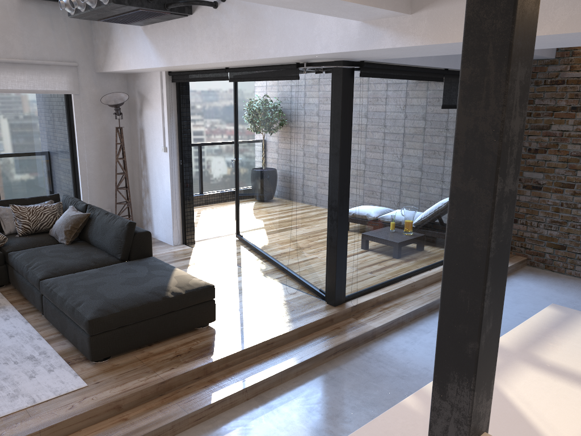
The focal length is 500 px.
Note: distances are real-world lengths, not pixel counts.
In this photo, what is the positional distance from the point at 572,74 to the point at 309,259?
11.7 feet

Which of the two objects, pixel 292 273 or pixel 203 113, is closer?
pixel 292 273

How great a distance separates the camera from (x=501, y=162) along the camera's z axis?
3.17 ft

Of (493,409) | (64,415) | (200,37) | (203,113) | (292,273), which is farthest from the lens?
(203,113)

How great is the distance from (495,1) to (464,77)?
14 centimetres

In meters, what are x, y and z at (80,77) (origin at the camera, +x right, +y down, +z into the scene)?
(-2.51, -1.77, 6.02)

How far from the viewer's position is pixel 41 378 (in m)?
3.21

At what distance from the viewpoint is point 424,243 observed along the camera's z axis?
208 inches

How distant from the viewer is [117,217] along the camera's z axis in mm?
4640

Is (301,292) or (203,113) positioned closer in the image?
(301,292)

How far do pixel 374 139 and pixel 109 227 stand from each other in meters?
2.52

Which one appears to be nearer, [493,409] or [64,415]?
[493,409]

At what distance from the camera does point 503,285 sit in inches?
42.6

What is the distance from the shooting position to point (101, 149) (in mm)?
6345

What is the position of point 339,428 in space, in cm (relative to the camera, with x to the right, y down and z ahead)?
(30, 124, 307)

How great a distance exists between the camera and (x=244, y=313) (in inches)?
167

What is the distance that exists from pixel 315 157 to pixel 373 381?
1.98 metres

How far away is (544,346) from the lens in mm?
2206

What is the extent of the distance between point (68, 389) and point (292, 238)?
259cm

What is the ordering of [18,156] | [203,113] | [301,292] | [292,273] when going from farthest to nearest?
[203,113]
[18,156]
[292,273]
[301,292]

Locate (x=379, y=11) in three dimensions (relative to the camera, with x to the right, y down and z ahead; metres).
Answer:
(0.49, -1.17, 2.76)

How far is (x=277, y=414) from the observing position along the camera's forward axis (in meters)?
3.21

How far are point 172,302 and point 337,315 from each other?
1.42 metres
